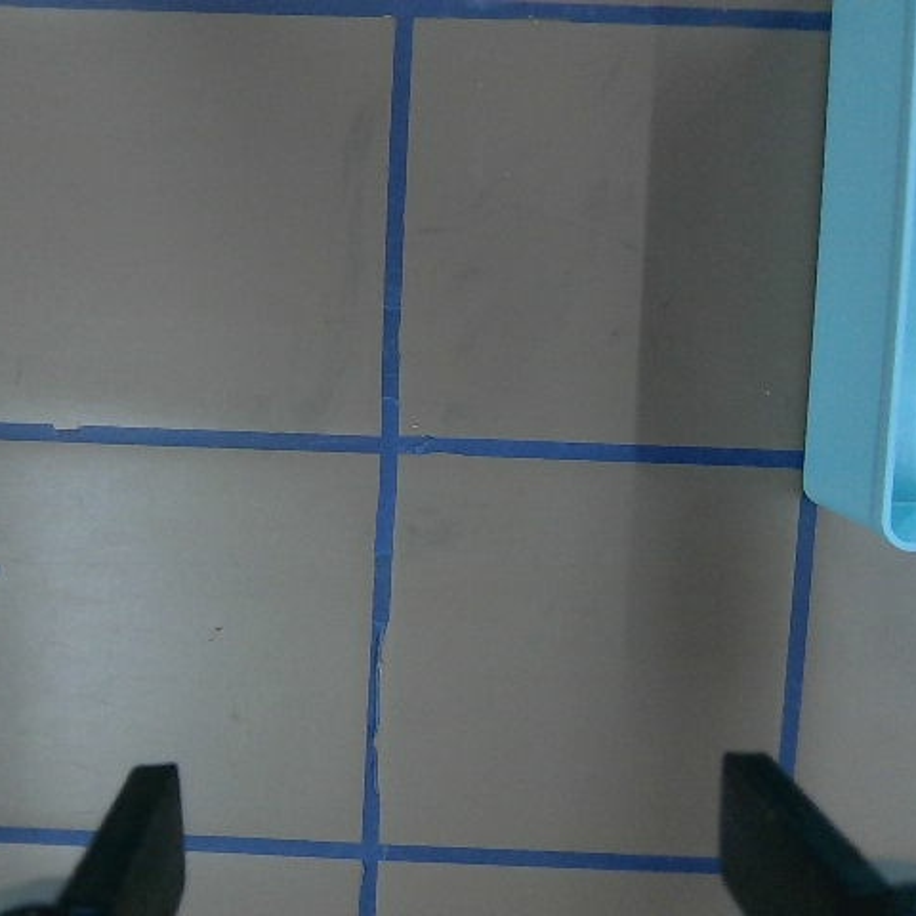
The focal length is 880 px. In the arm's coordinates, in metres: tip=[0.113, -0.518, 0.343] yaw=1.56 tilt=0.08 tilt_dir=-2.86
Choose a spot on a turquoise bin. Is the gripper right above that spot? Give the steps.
Turquoise bin: pixel (907, 42)
Going straight down, the gripper lands at: (418, 548)
Offset right in the image ≈ 0.224 m
Offset up in the image ≈ 0.237 m
Image right, in the arm's axes = (cos(yaw), sin(yaw)) = (cos(1.56), sin(1.56)) = (0.011, 1.000)
Image up, in the arm's axes = (-sin(yaw), cos(yaw)) = (-1.000, 0.011)
Move = offset right × image right + offset up × image up = 0.224 × (0.011, 1.000) + 0.237 × (-1.000, 0.011) = (-0.235, 0.227) m
New position = tip + move = (0.113, -0.518) + (-0.235, 0.227) = (-0.122, -0.291) m
Distance to move = √((-0.235)² + 0.227²) = 0.327 m
Lined up (within 0.02 m)? 0.327 ≥ 0.02, so no
